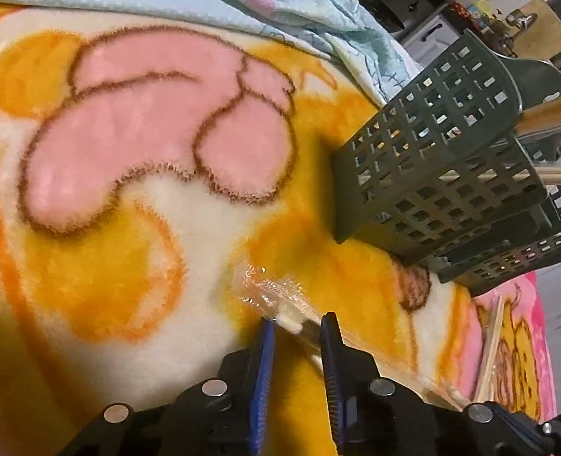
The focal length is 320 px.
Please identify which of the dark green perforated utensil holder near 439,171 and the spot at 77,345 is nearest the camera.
spot at 77,345
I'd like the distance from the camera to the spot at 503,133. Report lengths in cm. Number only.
10.1
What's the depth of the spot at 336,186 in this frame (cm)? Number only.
19.2
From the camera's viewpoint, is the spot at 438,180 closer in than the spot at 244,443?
Nope
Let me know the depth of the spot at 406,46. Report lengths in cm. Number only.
120.8
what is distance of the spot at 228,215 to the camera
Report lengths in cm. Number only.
14.1
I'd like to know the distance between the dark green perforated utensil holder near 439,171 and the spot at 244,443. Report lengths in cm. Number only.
12.8
